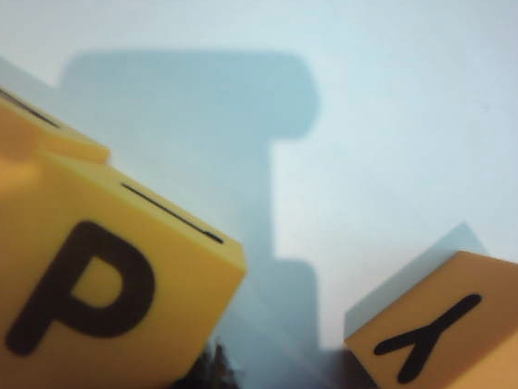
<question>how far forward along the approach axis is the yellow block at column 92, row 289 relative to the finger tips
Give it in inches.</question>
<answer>0.2 inches</answer>
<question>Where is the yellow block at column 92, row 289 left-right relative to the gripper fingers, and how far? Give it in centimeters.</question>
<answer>2.6 centimeters left</answer>
